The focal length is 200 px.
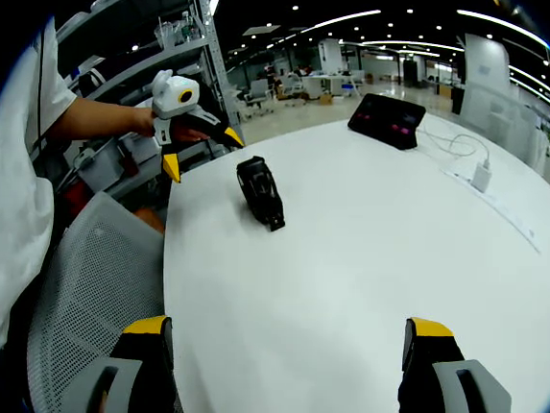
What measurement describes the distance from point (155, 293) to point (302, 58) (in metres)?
6.686

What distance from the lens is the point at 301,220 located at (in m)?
0.304

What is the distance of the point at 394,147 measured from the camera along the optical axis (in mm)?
438

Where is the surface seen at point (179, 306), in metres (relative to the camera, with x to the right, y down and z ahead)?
(-0.126, 0.128, 0.221)

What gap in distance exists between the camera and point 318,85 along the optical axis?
4110mm

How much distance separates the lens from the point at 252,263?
0.840 ft

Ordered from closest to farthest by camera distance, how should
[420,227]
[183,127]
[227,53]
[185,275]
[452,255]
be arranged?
[452,255] → [420,227] → [185,275] → [183,127] → [227,53]

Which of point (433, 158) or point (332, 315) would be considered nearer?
point (332, 315)

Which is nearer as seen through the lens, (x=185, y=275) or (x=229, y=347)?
(x=229, y=347)

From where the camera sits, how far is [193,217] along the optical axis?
15.26 inches

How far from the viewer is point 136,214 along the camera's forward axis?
3.029 feet

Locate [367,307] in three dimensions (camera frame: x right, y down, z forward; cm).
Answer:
(9.4, 10.4, 17.5)

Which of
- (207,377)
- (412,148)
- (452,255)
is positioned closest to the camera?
(207,377)

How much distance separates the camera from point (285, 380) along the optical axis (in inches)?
5.32

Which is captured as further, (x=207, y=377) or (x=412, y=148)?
(x=412, y=148)

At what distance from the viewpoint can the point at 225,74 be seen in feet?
2.824

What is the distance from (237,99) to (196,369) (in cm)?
538.5

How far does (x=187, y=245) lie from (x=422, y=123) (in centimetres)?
84.5

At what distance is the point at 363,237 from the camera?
0.805 ft

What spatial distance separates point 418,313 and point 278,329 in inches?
5.87

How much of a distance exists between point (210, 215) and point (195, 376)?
283mm

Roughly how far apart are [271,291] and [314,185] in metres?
0.220

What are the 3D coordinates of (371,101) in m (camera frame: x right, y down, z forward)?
(0.298, -0.339, 0.529)
